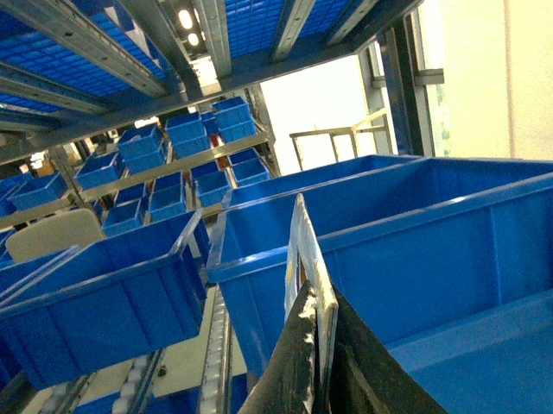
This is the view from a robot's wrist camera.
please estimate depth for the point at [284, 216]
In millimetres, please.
710mm

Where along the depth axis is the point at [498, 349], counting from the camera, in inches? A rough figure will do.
15in

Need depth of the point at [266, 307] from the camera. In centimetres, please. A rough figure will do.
38cm

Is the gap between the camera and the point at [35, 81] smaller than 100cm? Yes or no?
yes

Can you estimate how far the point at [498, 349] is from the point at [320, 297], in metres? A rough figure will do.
0.41m

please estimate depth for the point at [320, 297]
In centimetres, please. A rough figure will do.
8cm

